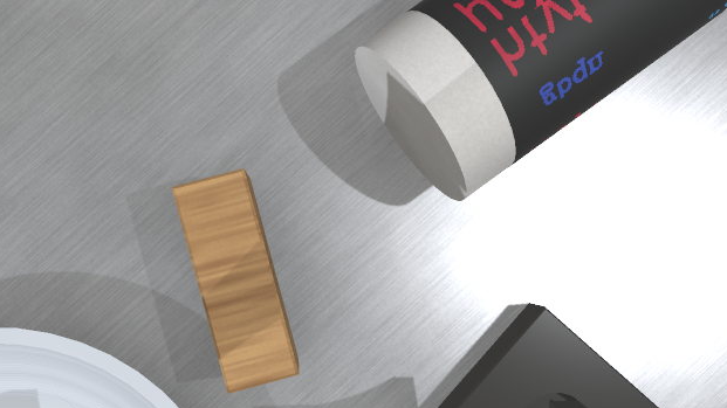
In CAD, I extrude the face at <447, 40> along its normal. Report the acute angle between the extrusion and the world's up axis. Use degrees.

24

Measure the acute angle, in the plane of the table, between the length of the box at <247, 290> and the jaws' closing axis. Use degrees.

77

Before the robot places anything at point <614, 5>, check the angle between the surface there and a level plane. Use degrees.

16

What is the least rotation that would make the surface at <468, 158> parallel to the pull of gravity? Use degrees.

51

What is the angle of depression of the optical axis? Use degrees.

83

